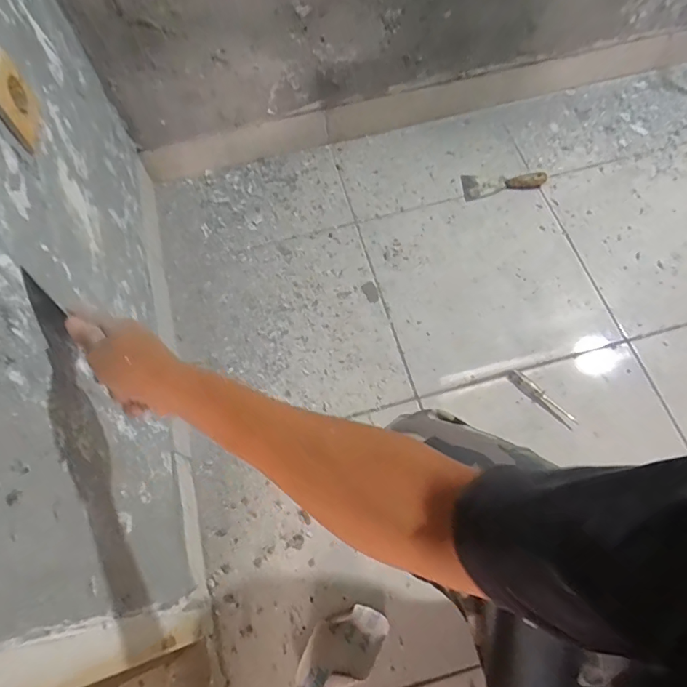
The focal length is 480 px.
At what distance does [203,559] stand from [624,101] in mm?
1302

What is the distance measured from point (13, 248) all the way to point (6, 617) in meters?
0.312

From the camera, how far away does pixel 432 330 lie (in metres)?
0.904

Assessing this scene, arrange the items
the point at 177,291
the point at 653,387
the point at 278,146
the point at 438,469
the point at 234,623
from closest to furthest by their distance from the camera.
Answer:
the point at 438,469 → the point at 234,623 → the point at 653,387 → the point at 177,291 → the point at 278,146

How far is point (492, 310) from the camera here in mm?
921

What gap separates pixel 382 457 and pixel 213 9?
80.2 cm

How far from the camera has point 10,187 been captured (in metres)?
0.480

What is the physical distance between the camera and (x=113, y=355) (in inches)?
15.94

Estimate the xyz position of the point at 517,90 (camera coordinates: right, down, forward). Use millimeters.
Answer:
(394, -570, 1086)

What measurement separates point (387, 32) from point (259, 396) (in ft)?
2.695

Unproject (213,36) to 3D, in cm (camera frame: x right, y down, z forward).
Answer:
(-22.1, -52.2, 82.7)

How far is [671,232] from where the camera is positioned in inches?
37.33

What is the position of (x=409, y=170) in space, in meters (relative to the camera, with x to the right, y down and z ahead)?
(0.145, -0.379, 1.055)

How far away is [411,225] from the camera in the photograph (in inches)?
39.60

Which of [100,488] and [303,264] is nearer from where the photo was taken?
[100,488]

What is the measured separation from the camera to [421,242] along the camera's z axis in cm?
98.4

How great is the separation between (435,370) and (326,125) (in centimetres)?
58.9

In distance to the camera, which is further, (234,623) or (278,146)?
(278,146)

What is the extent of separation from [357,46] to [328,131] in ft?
0.607

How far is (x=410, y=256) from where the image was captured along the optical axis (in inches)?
38.35

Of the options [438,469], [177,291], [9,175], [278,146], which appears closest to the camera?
[438,469]

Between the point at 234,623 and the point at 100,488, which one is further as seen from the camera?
the point at 234,623

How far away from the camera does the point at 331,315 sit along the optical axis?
36.44 inches
